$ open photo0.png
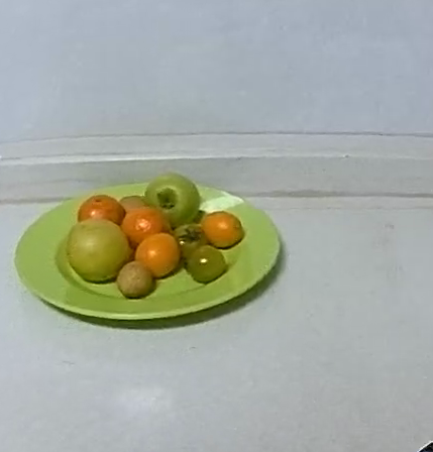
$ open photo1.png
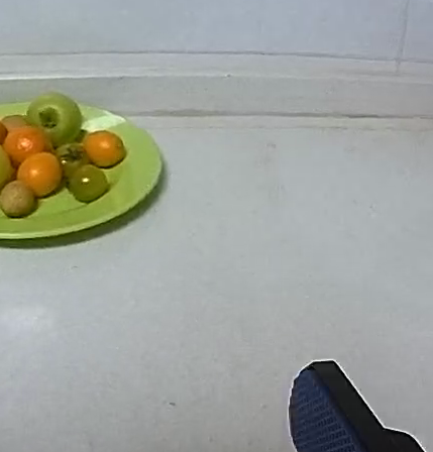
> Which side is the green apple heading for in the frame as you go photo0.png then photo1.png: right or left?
left
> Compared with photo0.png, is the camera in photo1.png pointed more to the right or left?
right
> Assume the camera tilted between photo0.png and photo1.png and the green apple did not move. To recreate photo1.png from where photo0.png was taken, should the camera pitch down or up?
down
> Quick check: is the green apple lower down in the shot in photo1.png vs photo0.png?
no
